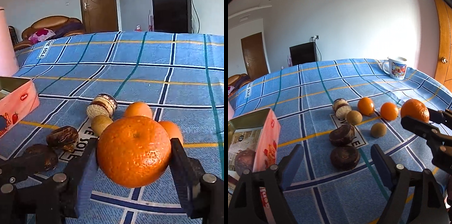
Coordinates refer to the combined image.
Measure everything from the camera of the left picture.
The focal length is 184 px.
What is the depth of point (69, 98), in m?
0.30
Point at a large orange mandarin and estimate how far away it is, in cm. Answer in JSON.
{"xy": [134, 151], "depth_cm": 9.4}
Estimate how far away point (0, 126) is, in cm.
16.9
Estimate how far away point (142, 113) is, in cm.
20.8
